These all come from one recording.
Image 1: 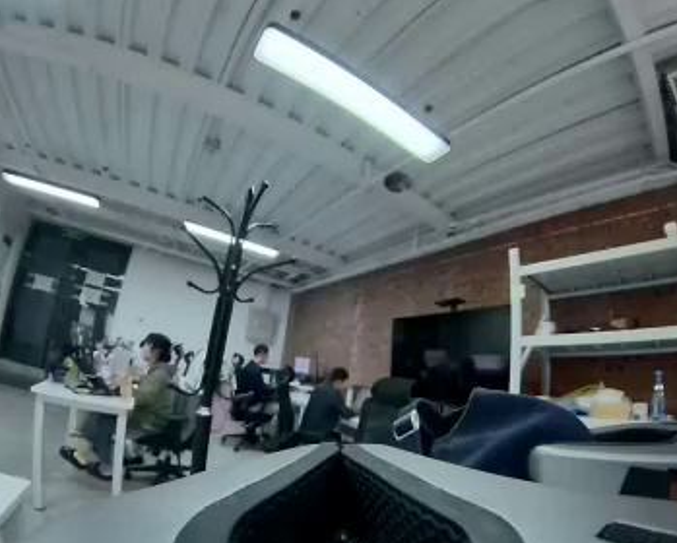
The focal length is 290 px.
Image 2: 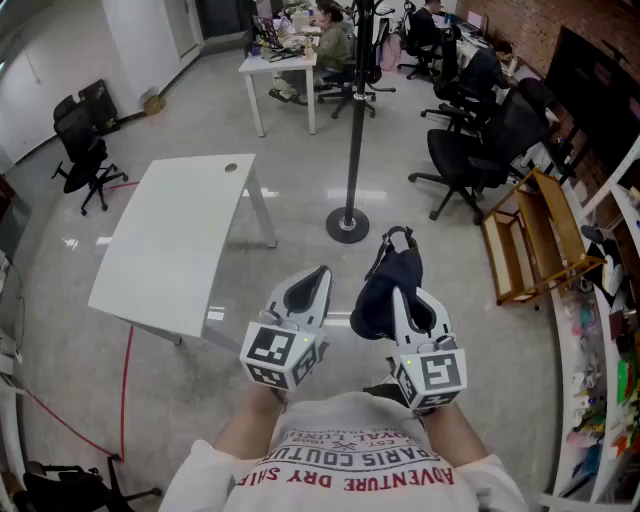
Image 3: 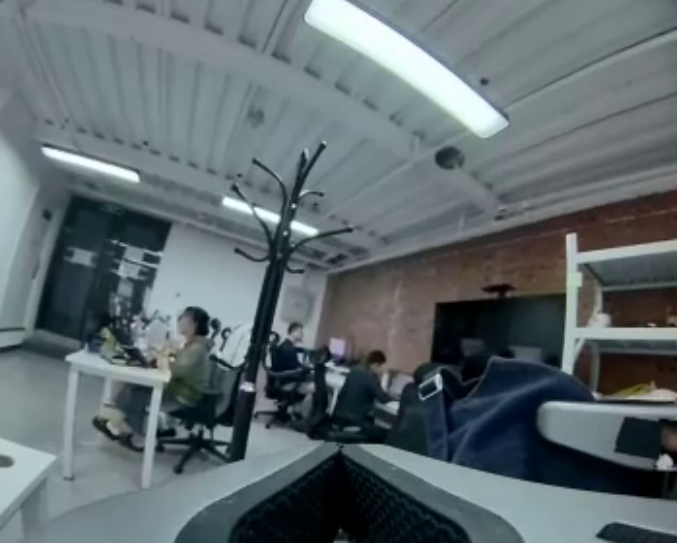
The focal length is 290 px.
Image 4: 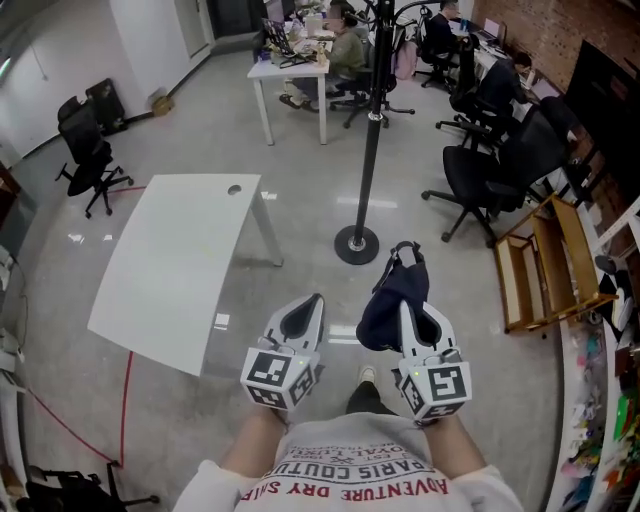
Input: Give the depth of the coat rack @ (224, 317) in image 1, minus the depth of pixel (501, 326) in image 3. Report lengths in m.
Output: -1.17
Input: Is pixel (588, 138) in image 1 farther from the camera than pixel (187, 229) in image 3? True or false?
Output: False
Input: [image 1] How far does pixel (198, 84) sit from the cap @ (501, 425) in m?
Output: 2.38
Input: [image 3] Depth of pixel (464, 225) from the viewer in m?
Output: 3.08
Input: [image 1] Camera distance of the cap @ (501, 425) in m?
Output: 0.16
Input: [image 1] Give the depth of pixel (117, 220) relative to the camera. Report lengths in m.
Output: 3.62
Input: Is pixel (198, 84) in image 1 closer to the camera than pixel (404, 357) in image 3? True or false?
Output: True
